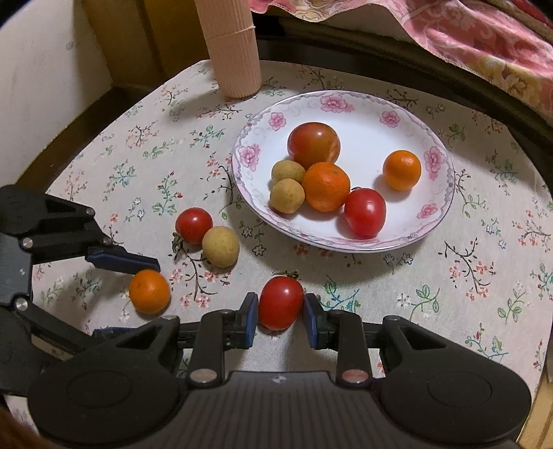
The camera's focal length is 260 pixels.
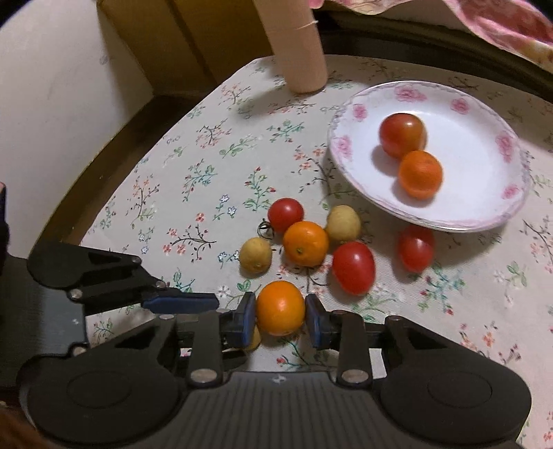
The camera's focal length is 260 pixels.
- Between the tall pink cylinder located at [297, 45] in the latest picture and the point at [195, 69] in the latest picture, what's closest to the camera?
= tall pink cylinder located at [297, 45] in the latest picture
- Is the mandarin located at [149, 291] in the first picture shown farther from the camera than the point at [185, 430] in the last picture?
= yes
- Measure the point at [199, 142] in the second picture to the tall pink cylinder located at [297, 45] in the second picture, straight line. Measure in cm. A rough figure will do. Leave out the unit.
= 17
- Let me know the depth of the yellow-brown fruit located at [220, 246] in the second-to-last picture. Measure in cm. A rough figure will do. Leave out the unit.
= 17
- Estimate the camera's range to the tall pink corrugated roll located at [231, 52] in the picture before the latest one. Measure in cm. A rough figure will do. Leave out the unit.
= 23
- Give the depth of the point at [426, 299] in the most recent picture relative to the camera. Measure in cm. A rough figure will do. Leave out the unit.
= 15
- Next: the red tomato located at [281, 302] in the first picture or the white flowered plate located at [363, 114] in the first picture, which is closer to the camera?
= red tomato
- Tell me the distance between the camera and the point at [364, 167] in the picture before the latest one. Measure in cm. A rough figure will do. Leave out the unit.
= 21
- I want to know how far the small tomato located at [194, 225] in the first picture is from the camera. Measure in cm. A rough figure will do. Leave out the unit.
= 18
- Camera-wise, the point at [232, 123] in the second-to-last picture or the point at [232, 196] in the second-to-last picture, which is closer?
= point at [232, 196] in the second-to-last picture
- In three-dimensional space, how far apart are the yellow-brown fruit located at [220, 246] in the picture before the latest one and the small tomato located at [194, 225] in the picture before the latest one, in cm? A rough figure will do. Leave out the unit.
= 3
